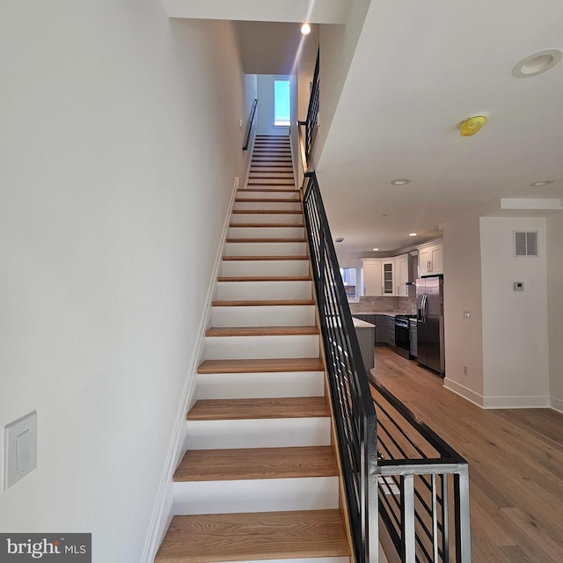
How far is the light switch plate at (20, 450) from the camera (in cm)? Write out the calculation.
Edges: (35, 411), (3, 490)
Real size ≈ 18.5 cm
Size in the image = √((35 - 3)² + (490 - 411)²) = 85 px
Focal length ≈ 310 px
Distance = focal length × real size / size in the image = 310 × 18.5 / 85 = 67.5 cm
